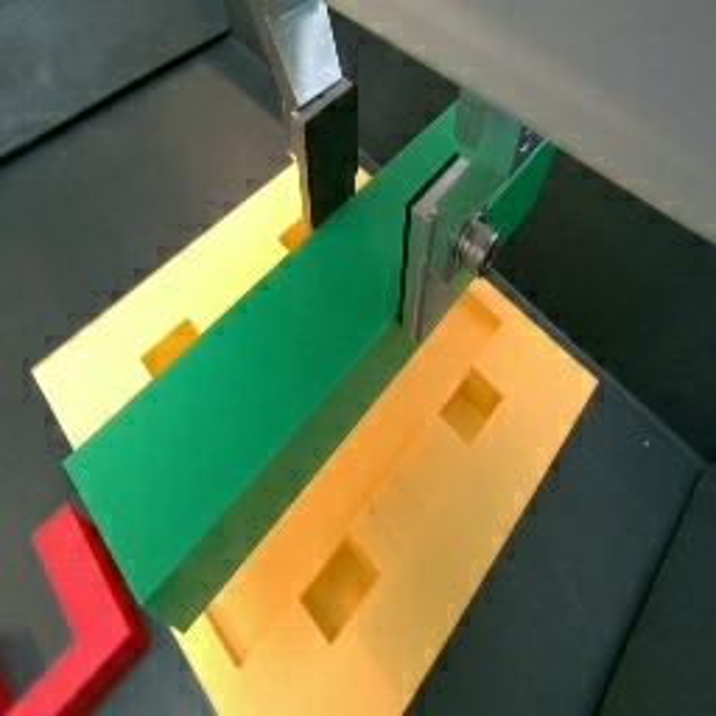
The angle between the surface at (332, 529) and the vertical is 87 degrees.
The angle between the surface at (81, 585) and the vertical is 89 degrees.
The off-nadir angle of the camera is 33 degrees.
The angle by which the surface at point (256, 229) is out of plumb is 90 degrees.
